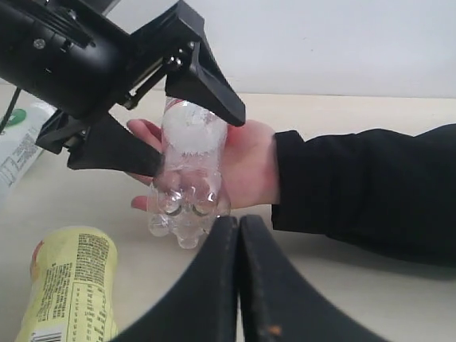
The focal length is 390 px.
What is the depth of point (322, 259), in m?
0.371
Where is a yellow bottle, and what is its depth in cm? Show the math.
Location: (64, 286)
Opposite edges: (32, 284), (112, 284)
Apparent span = 112 − 32 = 80 px
Real span ≈ 5.5 cm
Depth = focal length × real span / apparent span = 390 × 5.5 / 80 = 26.8 cm
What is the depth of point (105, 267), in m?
0.294
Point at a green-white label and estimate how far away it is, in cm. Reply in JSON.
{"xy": [8, 151], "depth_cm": 42.7}
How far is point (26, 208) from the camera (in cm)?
42.8
